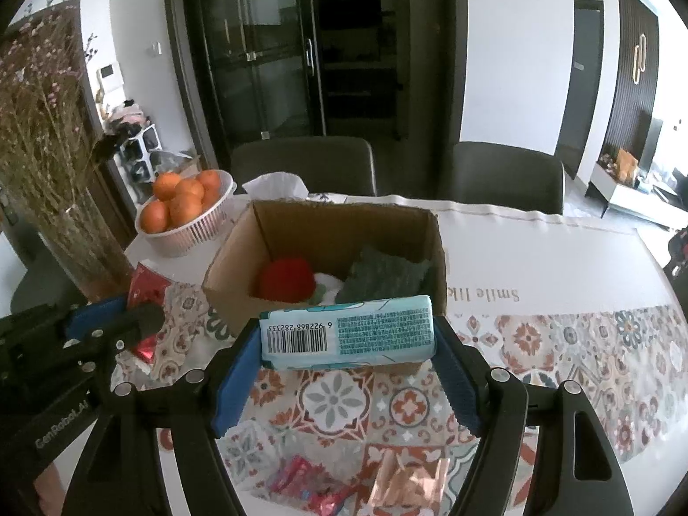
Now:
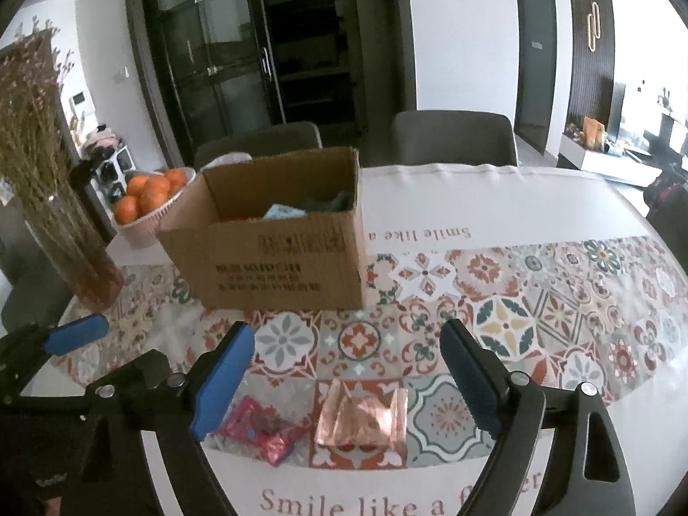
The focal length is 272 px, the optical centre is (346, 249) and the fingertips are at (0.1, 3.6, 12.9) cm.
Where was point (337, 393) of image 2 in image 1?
[390, 463]
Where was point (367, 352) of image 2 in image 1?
[416, 420]
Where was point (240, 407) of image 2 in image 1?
[291, 466]
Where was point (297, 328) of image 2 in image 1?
[348, 389]
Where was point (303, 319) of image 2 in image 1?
[355, 379]
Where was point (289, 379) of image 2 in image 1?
[340, 440]
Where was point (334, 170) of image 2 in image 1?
[409, 228]
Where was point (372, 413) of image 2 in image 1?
[421, 483]
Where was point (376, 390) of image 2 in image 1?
[421, 456]
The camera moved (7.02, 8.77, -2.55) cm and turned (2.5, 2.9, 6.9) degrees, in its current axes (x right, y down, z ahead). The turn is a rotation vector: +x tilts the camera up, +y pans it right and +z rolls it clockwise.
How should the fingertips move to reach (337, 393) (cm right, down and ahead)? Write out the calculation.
In image 1: (390, 463)
Lens distortion: too large to triangulate
Depth by eye ≈ 23.0 cm
Right of the camera ≈ -0.8 cm
Down from the camera ≈ 13.5 cm
From the fingertips = (right, down, depth) - fingertips = (-0.8, 13.5, 23.0) - (0.1, 3.6, 12.9) = (-0.9, 9.9, 10.1) cm
Is that point where the fingertips would close? no
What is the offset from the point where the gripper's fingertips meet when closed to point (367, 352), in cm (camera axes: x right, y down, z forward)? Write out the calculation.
In image 1: (416, 420)
Lens distortion: too large to triangulate
Depth by eye ≈ 28.9 cm
Right of the camera ≈ 2.4 cm
Down from the camera ≈ 11.6 cm
From the fingertips = (right, down, depth) - fingertips = (2.4, 11.6, 28.9) - (0.1, 3.6, 12.9) = (2.3, 8.0, 16.0) cm
Is that point where the fingertips would close? no
